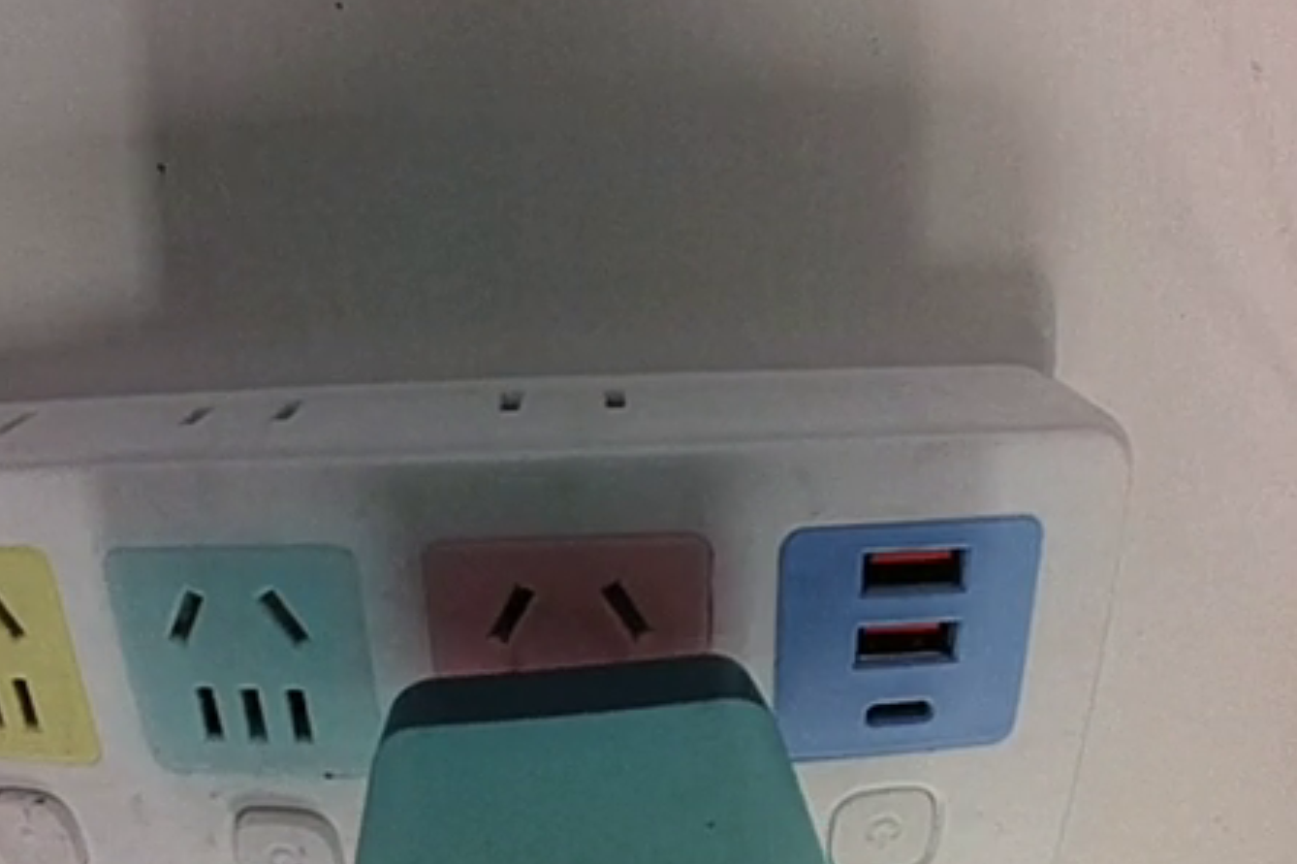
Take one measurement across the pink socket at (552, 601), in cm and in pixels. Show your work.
Actual span ~ 3.5 cm
Edges: (427, 607), (711, 594)
Span in the image = sqrt((711 - 427)**2 + (607 - 594)**2) = 284 px
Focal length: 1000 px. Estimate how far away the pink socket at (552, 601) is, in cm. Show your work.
Depth = focal length * actual span / span in the image = 1000 * 3.5 / 284 = 12.3 cm
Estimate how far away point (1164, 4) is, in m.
0.128
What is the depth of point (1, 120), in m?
0.128
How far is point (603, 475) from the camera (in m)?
0.116
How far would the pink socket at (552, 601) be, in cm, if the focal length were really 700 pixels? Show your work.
Depth = focal length * actual span / span in the image = 700 * 3.5 / 284 = 8.6 cm
